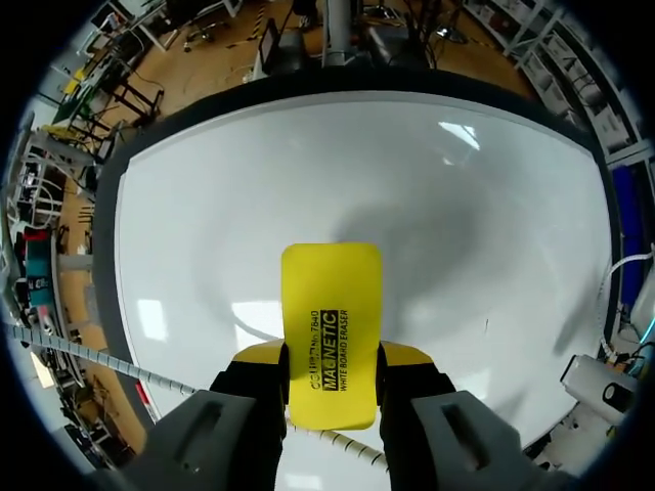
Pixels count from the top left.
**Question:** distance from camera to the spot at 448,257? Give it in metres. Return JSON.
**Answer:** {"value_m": 0.16}

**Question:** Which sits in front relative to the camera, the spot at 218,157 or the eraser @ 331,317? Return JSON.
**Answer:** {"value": "eraser @ 331,317"}

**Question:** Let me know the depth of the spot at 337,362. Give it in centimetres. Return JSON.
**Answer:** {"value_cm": 9}

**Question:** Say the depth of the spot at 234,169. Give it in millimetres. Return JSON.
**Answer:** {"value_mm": 178}

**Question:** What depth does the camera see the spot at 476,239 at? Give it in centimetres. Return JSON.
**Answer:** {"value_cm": 16}

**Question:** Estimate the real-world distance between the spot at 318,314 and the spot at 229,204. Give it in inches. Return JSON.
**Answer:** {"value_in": 6}

